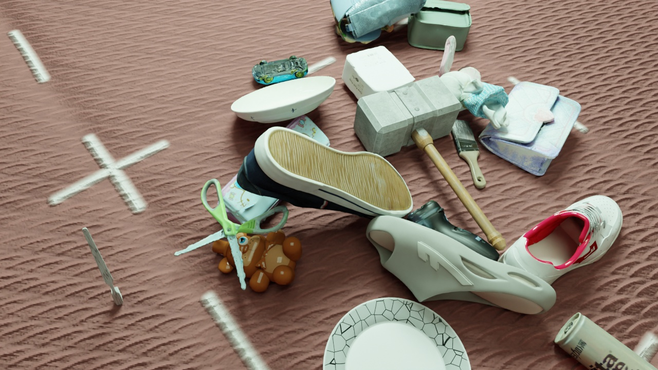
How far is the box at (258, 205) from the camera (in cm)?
74.9
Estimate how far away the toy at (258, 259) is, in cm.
65.9
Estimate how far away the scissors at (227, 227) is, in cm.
64.8
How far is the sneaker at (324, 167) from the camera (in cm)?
68.5
